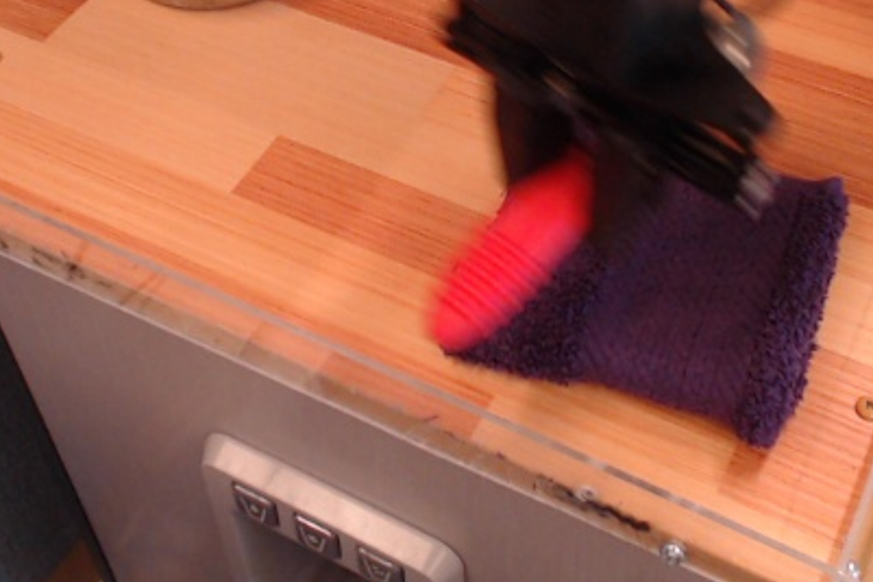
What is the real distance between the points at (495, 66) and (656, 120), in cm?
4.7
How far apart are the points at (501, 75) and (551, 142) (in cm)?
3.8
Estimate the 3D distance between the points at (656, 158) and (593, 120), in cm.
2.2
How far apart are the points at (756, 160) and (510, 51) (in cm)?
7.2
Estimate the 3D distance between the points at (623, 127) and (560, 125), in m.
0.046
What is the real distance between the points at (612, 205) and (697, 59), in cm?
4.9
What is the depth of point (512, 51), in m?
0.362
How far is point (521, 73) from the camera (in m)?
0.358
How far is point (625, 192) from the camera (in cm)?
35.4
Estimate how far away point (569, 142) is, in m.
0.400
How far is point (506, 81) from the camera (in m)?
0.360
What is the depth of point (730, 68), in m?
0.339
